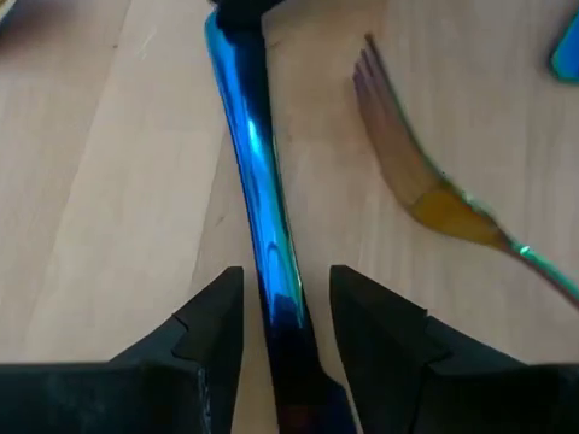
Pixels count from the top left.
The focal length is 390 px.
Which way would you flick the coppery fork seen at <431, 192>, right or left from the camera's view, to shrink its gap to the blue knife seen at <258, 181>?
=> Left.
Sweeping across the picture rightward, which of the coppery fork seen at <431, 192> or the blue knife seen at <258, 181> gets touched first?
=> The blue knife.
